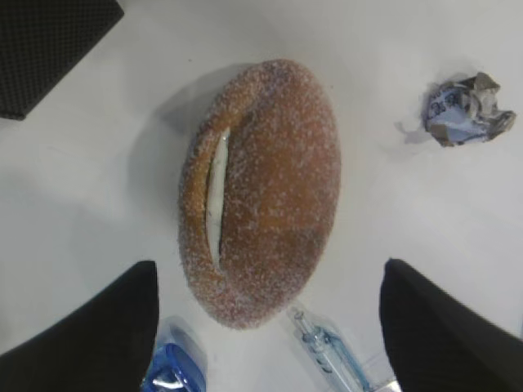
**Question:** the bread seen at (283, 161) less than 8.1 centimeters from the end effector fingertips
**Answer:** Yes

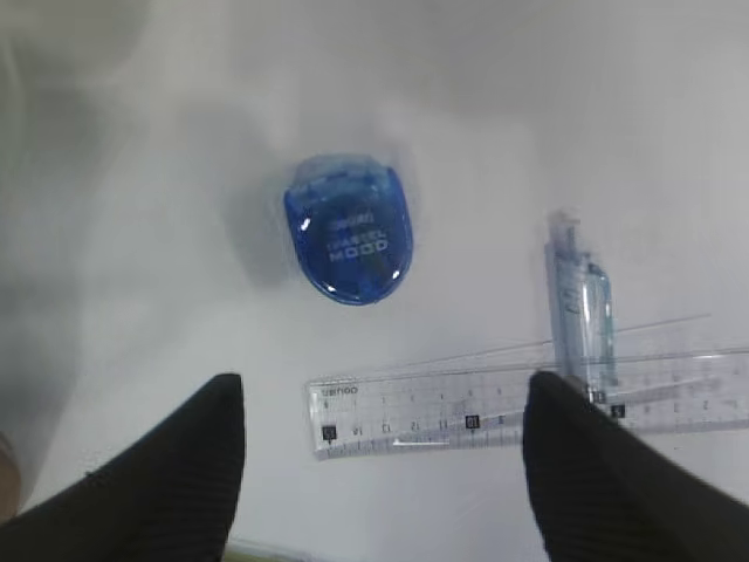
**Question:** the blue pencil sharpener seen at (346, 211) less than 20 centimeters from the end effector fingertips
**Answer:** Yes

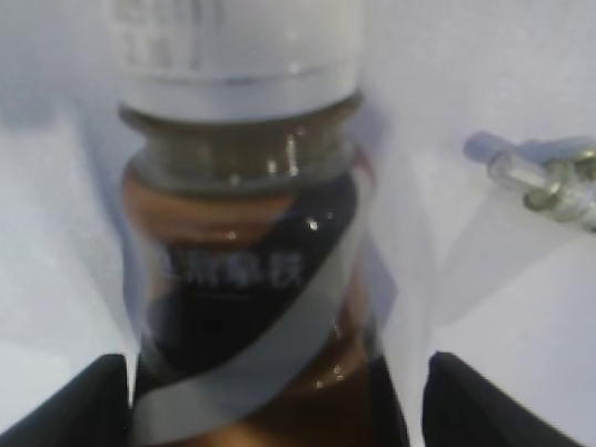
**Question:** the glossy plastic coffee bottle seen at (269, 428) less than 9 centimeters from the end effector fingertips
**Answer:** Yes

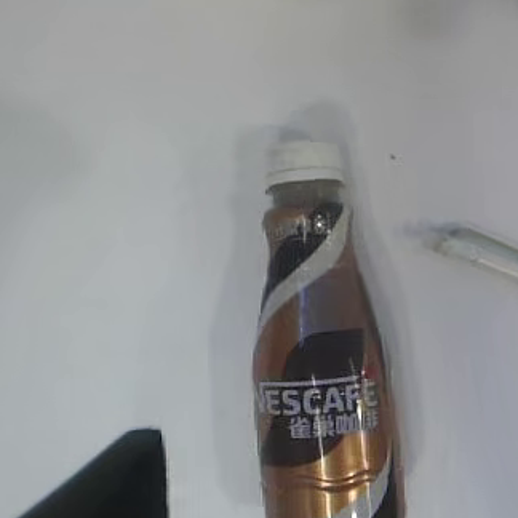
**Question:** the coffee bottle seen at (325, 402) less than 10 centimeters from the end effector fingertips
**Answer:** No

